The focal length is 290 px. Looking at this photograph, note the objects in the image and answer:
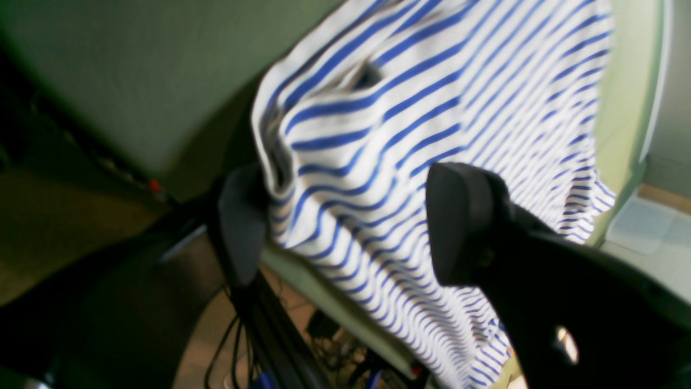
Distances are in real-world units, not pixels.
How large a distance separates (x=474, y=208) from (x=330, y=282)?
120 millimetres

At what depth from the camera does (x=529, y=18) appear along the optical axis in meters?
0.209

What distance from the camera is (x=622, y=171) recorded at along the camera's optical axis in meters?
0.583

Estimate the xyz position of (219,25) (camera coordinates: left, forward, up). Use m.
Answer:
(0.053, 0.118, 0.069)

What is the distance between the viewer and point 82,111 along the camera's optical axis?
104 mm

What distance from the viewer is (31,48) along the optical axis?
0.300ft

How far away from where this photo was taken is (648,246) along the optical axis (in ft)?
2.331

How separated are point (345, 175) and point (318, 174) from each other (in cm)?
1.2

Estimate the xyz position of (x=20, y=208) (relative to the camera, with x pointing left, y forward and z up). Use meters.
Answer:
(0.754, 0.654, -0.024)

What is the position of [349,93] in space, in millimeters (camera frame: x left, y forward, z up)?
(1, 137, 49)

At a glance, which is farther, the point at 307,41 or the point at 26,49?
the point at 307,41

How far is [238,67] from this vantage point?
0.128m

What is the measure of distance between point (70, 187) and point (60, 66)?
0.829m

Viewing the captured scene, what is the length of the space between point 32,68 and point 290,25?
93 mm

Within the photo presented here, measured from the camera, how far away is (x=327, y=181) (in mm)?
140

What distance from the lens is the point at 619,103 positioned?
0.427m

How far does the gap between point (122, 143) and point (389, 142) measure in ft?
0.387

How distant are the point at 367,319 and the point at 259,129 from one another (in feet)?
0.508

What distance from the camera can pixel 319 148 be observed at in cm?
13.3

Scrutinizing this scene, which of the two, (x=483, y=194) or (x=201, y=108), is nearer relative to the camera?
(x=483, y=194)

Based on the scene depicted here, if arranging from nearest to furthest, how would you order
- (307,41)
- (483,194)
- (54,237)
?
(483,194)
(307,41)
(54,237)

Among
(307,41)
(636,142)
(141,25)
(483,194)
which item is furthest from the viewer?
(636,142)

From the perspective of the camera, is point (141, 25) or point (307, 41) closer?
point (141, 25)
